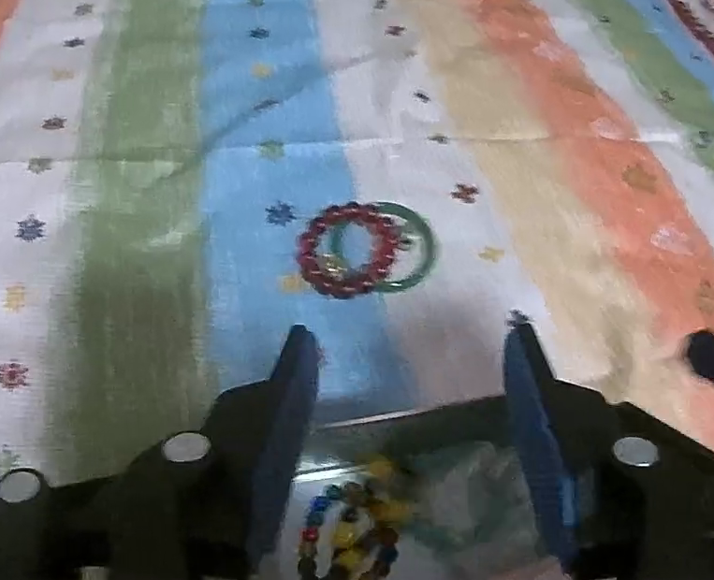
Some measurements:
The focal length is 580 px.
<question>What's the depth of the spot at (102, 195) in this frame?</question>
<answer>39.4 centimeters.</answer>
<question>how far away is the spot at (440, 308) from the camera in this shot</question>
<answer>38.4 centimeters.</answer>
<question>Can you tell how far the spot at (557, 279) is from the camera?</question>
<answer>40.8 centimeters.</answer>
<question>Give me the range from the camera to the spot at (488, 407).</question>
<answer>29.0 centimeters.</answer>
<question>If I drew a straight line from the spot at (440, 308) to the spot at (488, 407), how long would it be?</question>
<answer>10.7 centimeters.</answer>
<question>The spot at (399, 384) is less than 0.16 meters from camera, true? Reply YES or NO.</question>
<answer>NO.</answer>
